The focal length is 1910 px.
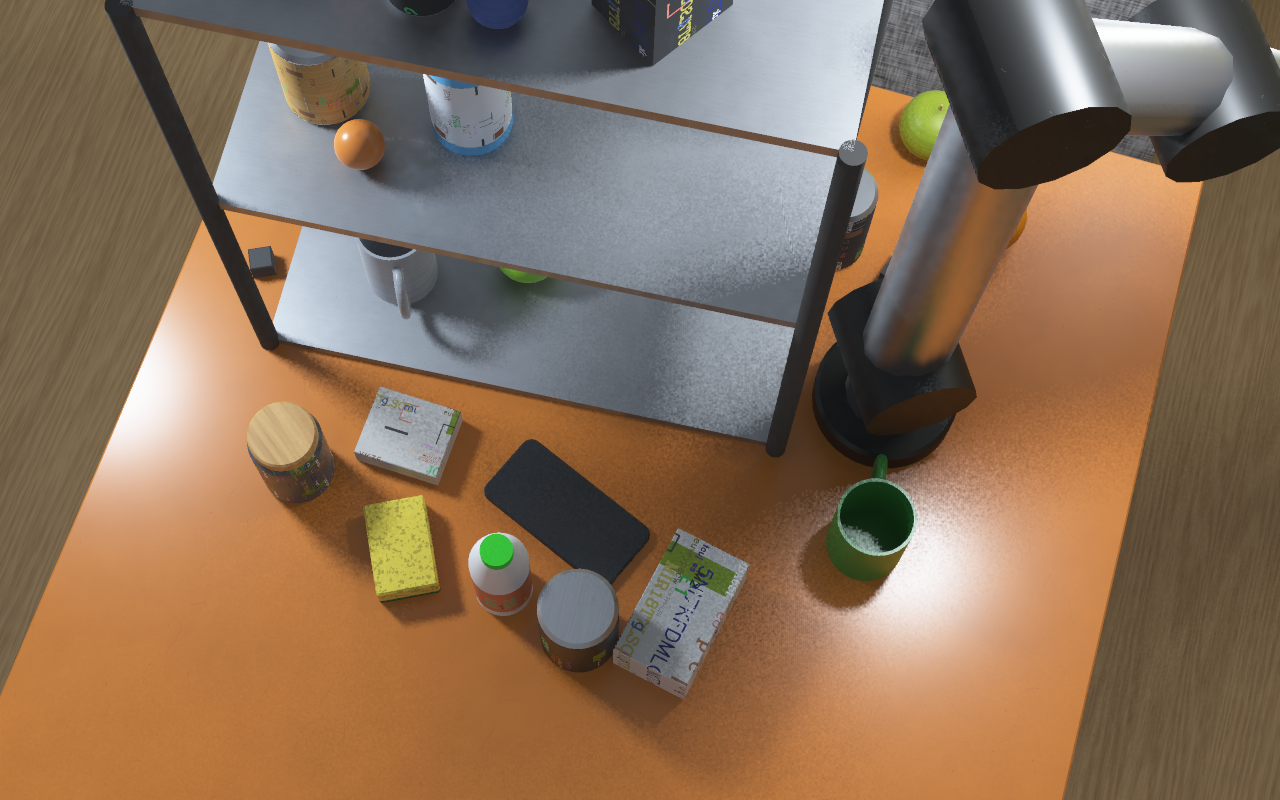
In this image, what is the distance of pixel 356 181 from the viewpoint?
5.300 feet

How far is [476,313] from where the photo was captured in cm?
191.0

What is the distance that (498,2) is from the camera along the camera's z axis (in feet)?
4.194

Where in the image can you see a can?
(578,620)

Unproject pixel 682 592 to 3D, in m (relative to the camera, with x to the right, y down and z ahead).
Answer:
(0.039, 0.178, 1.766)

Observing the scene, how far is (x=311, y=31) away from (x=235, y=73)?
5.941 feet

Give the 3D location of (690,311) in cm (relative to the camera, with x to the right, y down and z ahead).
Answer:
(5.1, -8.9, 191.5)

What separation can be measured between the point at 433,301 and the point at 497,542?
1.053 feet

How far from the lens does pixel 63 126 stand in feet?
9.889

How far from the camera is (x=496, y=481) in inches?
72.99

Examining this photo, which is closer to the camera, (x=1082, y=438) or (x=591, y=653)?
(x=591, y=653)

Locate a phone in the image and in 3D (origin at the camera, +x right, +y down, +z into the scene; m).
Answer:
[566,511], at (-0.071, 0.108, 1.845)

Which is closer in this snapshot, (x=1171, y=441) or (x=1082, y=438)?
(x=1082, y=438)

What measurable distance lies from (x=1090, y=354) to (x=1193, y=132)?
504 mm

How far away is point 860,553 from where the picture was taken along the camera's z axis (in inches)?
69.06

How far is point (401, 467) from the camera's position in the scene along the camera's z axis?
6.039 ft

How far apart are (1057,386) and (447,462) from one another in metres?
0.612

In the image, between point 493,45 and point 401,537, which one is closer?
point 493,45

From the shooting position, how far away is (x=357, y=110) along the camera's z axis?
163.0cm
